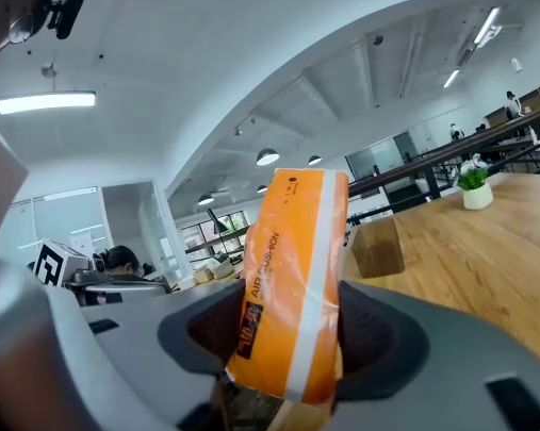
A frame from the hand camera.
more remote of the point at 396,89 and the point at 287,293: The point at 396,89
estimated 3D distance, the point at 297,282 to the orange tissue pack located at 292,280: 0.003 m
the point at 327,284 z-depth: 0.086 m
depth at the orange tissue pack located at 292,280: 0.091 m
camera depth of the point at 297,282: 0.090 m
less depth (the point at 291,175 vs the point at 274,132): The point at 291,175
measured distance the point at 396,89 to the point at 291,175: 6.833 m
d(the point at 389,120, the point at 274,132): 4.433 m
